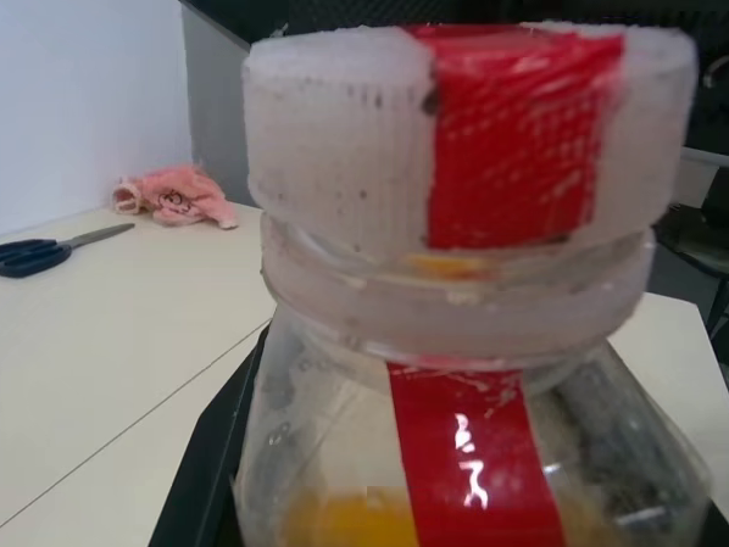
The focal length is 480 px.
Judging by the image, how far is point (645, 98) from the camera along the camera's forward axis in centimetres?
8.0

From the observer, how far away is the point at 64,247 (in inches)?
21.65

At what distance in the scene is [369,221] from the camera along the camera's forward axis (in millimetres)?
80

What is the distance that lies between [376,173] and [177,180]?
67.1 centimetres

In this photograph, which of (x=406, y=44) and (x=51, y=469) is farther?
(x=51, y=469)

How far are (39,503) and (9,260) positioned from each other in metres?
0.337

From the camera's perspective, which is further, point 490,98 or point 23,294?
point 23,294

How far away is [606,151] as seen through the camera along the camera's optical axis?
0.271ft

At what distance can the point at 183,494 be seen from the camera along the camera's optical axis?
6.0cm

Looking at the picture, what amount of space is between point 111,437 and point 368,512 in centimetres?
31.1

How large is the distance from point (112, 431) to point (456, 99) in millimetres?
332

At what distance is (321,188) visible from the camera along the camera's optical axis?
3.16 inches

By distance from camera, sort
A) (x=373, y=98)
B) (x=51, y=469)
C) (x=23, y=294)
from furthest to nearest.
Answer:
(x=23, y=294) > (x=51, y=469) > (x=373, y=98)

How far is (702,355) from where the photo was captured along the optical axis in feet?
1.509

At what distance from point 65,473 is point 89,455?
17mm

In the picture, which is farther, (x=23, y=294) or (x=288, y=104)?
(x=23, y=294)

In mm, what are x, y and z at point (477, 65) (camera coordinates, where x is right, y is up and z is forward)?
(17, 31, 71)

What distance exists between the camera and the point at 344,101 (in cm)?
7.3

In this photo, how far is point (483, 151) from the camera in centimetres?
7.5

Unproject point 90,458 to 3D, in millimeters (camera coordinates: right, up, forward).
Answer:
(-170, -115, 296)

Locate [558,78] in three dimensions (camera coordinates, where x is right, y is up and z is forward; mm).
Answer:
(30, 30, 74)

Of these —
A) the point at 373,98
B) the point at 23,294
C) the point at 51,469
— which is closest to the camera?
the point at 373,98
